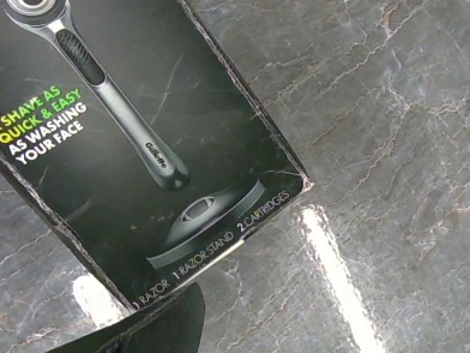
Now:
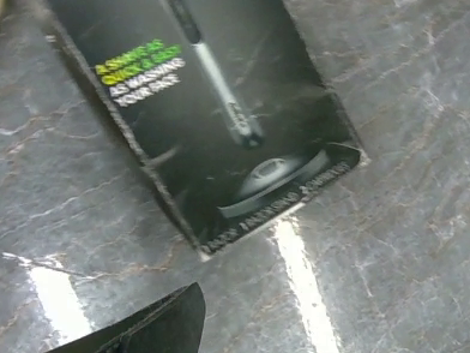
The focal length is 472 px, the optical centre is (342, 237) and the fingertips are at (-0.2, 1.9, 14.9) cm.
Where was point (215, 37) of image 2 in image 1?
[119, 74]
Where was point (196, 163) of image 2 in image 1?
[115, 214]
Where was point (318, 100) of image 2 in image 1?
[247, 126]
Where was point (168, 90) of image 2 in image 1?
[73, 139]
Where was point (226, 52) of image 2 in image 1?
[135, 88]
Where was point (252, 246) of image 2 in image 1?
[208, 282]
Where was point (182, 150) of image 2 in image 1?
[98, 202]
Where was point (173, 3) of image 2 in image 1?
[65, 43]
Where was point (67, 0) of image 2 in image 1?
out of view
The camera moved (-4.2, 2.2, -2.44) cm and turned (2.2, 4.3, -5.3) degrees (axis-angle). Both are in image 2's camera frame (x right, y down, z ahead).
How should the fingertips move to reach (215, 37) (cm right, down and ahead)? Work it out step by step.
In image 1: (119, 74)
Lens distortion: small
Without the rotation = (119, 74) rotated by (-2.2, -4.3, 5.3) degrees = (93, 66)
Shift in x = 93 - 215 = -122 px
Pixels from centre = 93 - 342 = -249 px
Depth = (focal length × move right - pixels from centre × move ahead) / shift = (472 × (-4.2) - (-249) × (-2.44)) / (-122) = (-1982.4 - 607.56) / (-122) = -2589.96 / (-122) = 21.2 cm
Right of the camera = (x - centre x) × depth / focal length = (215 - 342) × 21.2 / 472 = -5.7 cm
Down from the camera = (y - centre y) × depth / focal length = (37 - 237) × 21.2 / 472 = -9.0 cm
Offset = (right, down, depth) - fingertips = (-5.7, -9.0, 21.2) - (-0.2, 1.9, 14.9) = (-5.5, -10.9, 6.3) cm
Would closing now pinch that exact spot? no
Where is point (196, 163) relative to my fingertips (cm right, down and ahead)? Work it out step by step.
In image 1: (115, 214)
Lens distortion: small
Without the rotation = (115, 214) rotated by (-2.2, -4.3, 5.3) degrees = (73, 208)
Shift in x = 73 - 196 = -123 px
Pixels from centre = 73 - 342 = -269 px
Depth = (focal length × move right - pixels from centre × move ahead) / shift = (472 × (-4.2) - (-269) × (-2.44)) / (-123) = (-1982.4 - 656.36) / (-123) = -2638.76 / (-123) = 21.5 cm
Right of the camera = (x - centre x) × depth / focal length = (196 - 342) × 21.5 / 472 = -6.7 cm
Down from the camera = (y - centre y) × depth / focal length = (163 - 237) × 21.5 / 472 = -3.4 cm
Offset = (right, down, depth) - fingertips = (-6.7, -3.4, 21.5) - (-0.2, 1.9, 14.9) = (-6.5, -5.3, 6.6) cm
Would closing now pinch that exact spot? no
